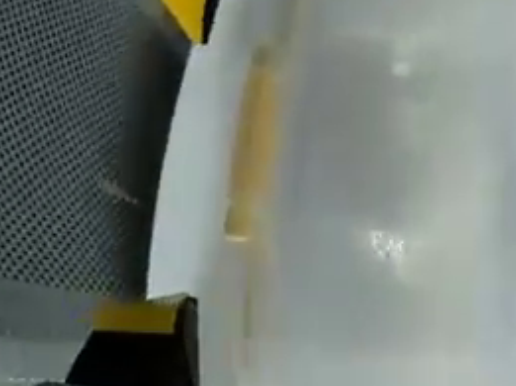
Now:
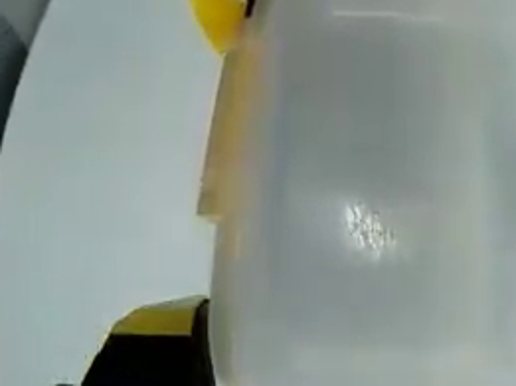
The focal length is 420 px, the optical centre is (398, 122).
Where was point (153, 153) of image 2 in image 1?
[416, 7]
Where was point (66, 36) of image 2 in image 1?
out of view
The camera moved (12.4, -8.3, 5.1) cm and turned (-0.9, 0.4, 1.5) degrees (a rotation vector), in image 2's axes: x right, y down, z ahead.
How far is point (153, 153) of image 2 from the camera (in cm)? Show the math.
Same point in image 1: (416, 7)
Lens distortion: too large to triangulate
Depth ≈ 17.6 cm
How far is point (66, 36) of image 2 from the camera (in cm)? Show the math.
Same point in image 1: out of view, so can't triangulate
Depth ≈ 19.4 cm
